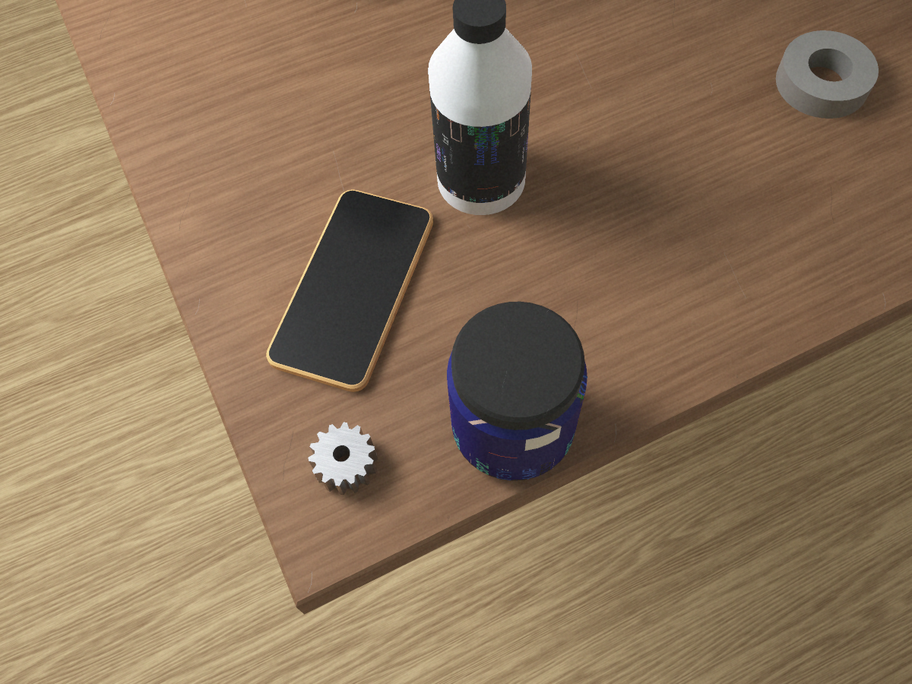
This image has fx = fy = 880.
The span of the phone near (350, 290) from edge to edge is 2.8 inches.
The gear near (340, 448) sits 21.1 inches from the camera.
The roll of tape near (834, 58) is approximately 2.6 inches in width.
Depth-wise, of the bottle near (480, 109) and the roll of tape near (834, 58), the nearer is the bottle.
